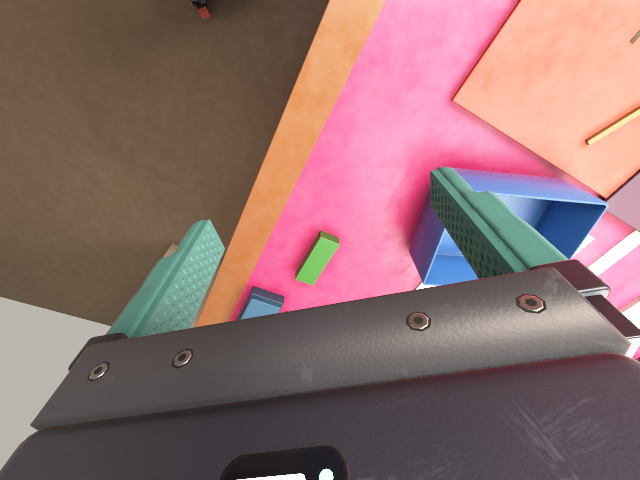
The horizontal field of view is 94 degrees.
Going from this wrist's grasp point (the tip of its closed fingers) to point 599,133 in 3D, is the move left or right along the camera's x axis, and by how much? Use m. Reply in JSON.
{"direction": "right", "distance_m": 0.525}

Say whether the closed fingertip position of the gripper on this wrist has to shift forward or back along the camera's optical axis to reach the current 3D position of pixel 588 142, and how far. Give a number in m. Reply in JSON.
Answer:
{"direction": "forward", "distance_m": 0.413}

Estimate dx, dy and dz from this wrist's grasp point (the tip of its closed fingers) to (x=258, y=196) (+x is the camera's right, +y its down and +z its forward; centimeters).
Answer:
(-13.1, -7.9, 48.4)

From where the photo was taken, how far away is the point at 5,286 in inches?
70.00

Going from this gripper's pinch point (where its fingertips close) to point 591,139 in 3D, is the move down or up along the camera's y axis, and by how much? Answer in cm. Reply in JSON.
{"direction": "up", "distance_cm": 17.6}

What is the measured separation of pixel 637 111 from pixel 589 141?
81mm

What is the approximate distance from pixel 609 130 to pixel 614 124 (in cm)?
1.1

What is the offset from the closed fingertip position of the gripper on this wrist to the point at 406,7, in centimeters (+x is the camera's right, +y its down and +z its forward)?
(13.5, -34.9, 31.1)

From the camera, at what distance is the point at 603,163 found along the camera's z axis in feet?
1.97

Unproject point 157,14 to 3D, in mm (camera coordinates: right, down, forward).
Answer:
(-590, -818, 1078)

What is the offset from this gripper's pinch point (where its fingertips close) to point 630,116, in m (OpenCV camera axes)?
(0.565, -0.210, 0.387)

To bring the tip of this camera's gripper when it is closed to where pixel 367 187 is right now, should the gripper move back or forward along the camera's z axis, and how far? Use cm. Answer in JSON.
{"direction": "forward", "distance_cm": 47.8}

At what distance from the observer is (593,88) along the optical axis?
521mm

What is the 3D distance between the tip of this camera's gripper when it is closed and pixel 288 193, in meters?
0.49

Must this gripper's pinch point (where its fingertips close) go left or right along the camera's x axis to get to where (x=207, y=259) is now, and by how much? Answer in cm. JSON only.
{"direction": "left", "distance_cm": 5.3}

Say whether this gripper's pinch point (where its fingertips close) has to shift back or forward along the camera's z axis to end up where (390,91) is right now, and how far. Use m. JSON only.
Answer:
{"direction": "forward", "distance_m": 0.377}

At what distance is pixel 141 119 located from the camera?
1.27 metres

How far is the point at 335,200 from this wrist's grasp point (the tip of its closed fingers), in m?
0.50

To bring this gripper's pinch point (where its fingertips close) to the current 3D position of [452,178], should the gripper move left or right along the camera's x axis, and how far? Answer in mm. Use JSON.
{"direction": "right", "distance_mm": 57}
